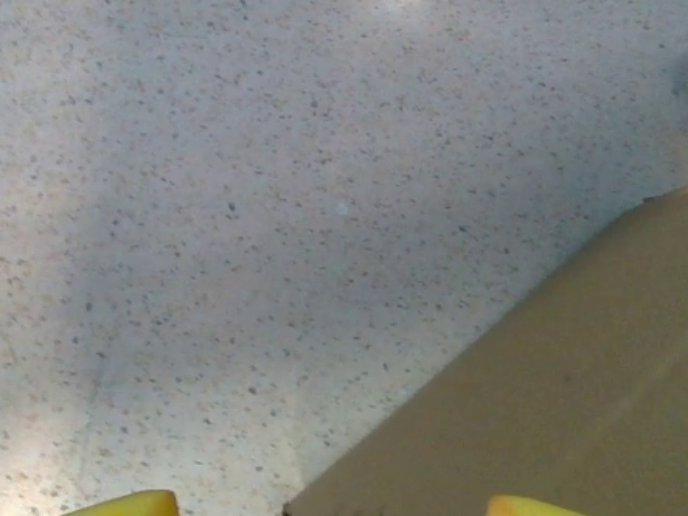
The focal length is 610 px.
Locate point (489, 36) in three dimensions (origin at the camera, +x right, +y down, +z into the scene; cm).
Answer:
(9.7, -14.7, 41.8)

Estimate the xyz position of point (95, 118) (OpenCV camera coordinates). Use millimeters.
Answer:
(-144, -80, 350)

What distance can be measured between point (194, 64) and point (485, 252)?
0.684 feet

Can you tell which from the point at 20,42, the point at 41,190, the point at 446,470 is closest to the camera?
the point at 446,470

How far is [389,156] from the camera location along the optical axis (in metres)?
0.37

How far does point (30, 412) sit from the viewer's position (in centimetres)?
29.0

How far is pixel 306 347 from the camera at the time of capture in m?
0.33

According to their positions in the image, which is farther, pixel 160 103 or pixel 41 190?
pixel 160 103

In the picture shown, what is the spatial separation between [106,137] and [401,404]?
0.23 meters

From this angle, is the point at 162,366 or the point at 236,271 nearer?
the point at 162,366

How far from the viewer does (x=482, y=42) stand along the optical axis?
0.42 meters

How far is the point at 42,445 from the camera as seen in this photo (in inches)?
11.24

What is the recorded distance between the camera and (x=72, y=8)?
37.2cm

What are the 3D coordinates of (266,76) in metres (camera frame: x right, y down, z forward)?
(-0.048, -0.110, 0.378)

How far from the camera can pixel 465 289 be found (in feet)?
1.16

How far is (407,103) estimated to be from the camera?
0.39m

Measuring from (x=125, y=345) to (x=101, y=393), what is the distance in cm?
2.7

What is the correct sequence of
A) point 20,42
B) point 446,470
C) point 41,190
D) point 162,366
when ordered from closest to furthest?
point 446,470
point 162,366
point 41,190
point 20,42

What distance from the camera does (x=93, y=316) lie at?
312 millimetres

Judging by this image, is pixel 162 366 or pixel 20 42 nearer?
pixel 162 366

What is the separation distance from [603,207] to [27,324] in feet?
1.13

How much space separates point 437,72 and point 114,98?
201 millimetres

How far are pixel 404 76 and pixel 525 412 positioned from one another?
0.805 feet
